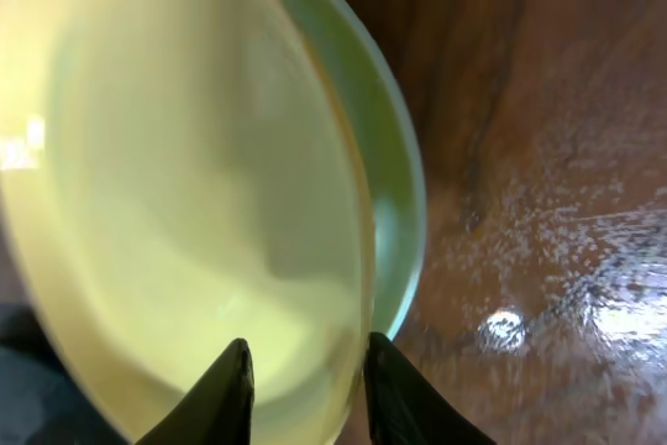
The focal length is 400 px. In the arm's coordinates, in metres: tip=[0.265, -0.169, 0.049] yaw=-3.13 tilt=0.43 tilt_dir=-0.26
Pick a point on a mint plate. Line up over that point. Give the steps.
Mint plate: pixel (403, 211)
Where the gripper would land: (358, 280)
Gap right in the picture ≈ 0.012 m
Gap up in the picture ≈ 0.026 m
Picture right, in the arm's axes = (cos(yaw), sin(yaw)) = (cos(-3.13), sin(-3.13)) = (-1.000, -0.012)
Picture up, in the arm's axes = (-sin(yaw), cos(yaw)) = (0.012, -1.000)
Move = gap right × picture right + gap up × picture up = 0.012 × (-1.000, -0.012) + 0.026 × (0.012, -1.000) = (-0.012, -0.026) m
Target = tip + move = (0.265, -0.169) + (-0.012, -0.026) = (0.253, -0.195) m
Distance to move = √((-0.012)² + (-0.026)²) = 0.029 m
Lined up to begin with (within 0.02 m)? 0.029 ≥ 0.02, so no
